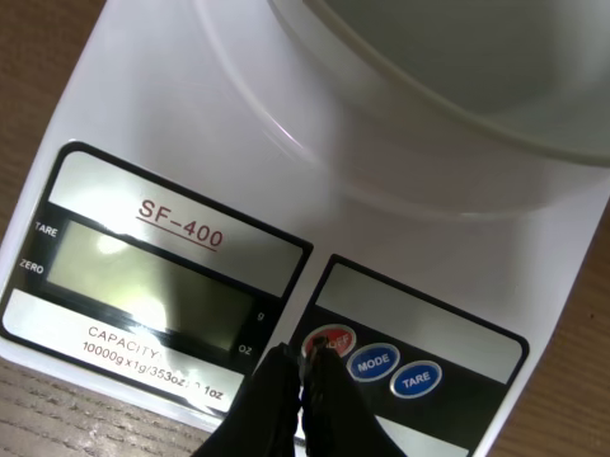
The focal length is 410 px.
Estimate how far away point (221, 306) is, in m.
0.11
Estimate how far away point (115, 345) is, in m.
0.11
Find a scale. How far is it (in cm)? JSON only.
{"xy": [214, 240], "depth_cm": 10.9}
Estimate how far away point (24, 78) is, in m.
0.12
